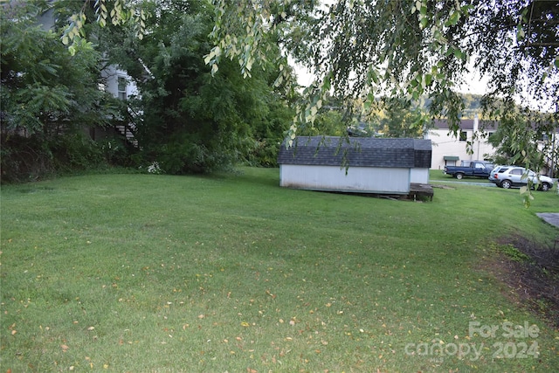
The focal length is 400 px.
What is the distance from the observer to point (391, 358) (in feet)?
12.0

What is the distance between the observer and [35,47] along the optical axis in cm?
1109

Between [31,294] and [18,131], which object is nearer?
[31,294]

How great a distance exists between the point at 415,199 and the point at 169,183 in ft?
34.6

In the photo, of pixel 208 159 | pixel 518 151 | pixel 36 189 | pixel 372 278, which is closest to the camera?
pixel 518 151

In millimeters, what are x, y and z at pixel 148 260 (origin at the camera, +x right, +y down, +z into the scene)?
(-1938, 1102, 5906)

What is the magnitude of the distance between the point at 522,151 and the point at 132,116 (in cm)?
1869

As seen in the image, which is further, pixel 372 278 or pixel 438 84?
pixel 372 278

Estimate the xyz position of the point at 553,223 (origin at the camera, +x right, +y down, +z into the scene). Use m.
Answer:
(9.63, 1.29, 14.00)

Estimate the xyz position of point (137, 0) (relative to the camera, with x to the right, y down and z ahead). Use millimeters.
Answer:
(-5626, -7375, 15773)

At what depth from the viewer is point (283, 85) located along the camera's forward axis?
4910mm

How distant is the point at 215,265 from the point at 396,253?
11.4ft

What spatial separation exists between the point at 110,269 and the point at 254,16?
3763 millimetres

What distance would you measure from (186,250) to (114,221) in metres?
2.42

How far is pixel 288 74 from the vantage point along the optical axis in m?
4.41

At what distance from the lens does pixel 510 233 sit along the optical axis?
35.7 feet

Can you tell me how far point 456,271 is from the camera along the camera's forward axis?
662 cm

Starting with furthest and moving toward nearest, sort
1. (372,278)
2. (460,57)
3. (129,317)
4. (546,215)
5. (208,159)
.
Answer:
(208,159)
(546,215)
(372,278)
(129,317)
(460,57)

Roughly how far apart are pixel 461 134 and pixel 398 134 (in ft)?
156

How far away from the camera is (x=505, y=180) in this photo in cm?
2817

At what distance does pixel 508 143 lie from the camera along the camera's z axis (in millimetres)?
3795

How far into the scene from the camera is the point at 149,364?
10.8 feet

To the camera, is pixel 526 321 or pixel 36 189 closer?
pixel 526 321
